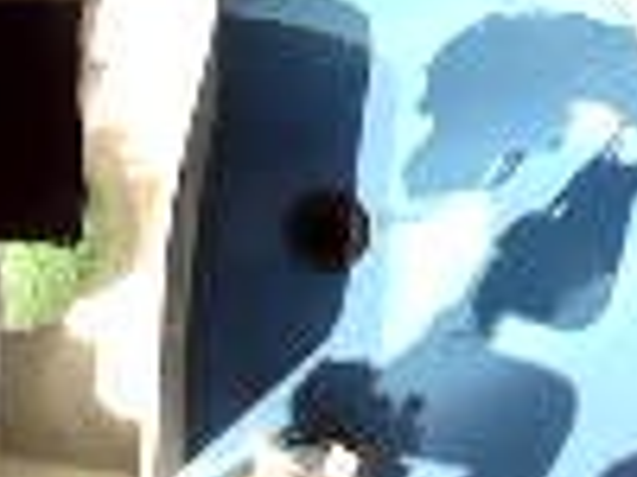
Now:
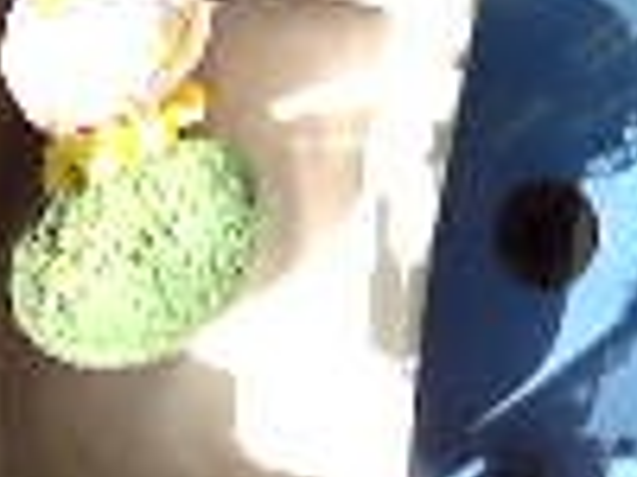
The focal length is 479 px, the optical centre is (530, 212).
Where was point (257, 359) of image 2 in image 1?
[111, 331]
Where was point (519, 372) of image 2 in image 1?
[305, 342]
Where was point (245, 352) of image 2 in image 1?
[102, 327]
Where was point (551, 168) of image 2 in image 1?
[327, 180]
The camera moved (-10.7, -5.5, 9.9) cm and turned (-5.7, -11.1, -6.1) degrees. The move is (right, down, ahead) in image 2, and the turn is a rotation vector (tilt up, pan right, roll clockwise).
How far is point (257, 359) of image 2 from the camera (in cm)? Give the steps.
Match in image 1: (111, 331)
Lens distortion: too large to triangulate
Estimated depth: about 24.1 cm
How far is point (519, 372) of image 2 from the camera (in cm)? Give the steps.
Match in image 1: (305, 342)
Lens distortion: too large to triangulate
Estimated depth: about 30.8 cm
